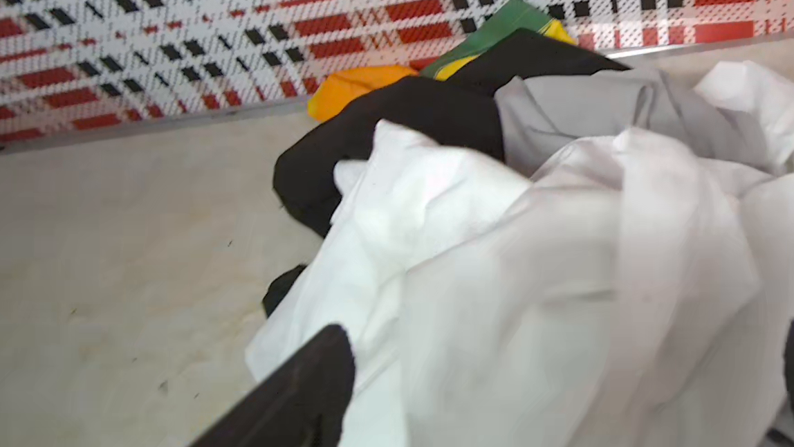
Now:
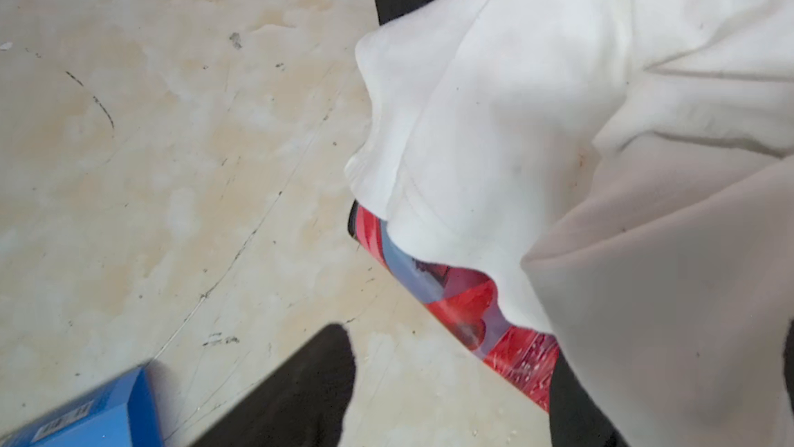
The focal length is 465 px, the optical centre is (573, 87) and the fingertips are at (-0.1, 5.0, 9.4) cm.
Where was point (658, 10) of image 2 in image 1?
[378, 242]
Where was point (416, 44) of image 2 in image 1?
[275, 328]
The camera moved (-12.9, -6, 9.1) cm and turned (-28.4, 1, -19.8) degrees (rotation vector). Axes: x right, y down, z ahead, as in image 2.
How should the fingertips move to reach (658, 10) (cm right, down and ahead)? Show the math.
Same point in image 1: (378, 242)
Lens distortion: small
With the camera's turn undone = (378, 242) rotated by (28.4, -1, 19.8) degrees = (368, -67)
Shift in x = 368 − 658 = -290 px
Pixels from centre = 368 − 573 = -205 px
Depth = (focal length × move right − pixels from centre × move ahead) ÷ shift = (465 × (-12.9) − (-205) × 9.1) ÷ (-290) = (-5998.5 − (-1865.5)) ÷ (-290) = -4133 ÷ (-290) = 14.3 cm
Right of the camera ≈ 2.6 cm
Down from the camera ≈ -2.2 cm
From the fingertips = (right, down, depth) − fingertips = (2.6, -2.2, 14.3) − (-0.1, 5.0, 9.4) = (2.7, -7.2, 4.9) cm
If I closed now, would that point be between the fingertips? no
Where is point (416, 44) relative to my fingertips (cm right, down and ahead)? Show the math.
Same point in image 1: (275, 328)
Lens distortion: small
With the camera's turn undone = (275, 328) rotated by (28.4, -1, 19.8) degrees = (262, -22)
Shift in x = 262 − 416 = -154 px
Pixels from centre = 262 − 573 = -311 px
Depth = (focal length × move right − pixels from centre × move ahead) ÷ shift = (465 × (-12.9) − (-311) × 9.1) ÷ (-154) = (-5998.5 − (-2830.1)) ÷ (-154) = -3168.4 ÷ (-154) = 20.6 cm
Right of the camera = (x − centre x) × depth ÷ focal length = (416 − 573) × 20.6 ÷ 465 = -7.0 cm
Down from the camera = (y − centre y) × depth ÷ focal length = (44 − 87) × 20.6 ÷ 465 = -1.9 cm
From the fingertips = (right, down, depth) − fingertips = (-7.0, -1.9, 20.6) − (-0.1, 5.0, 9.4) = (-6.9, -6.9, 11.2) cm
If I closed now, would that point be between the fingertips? no
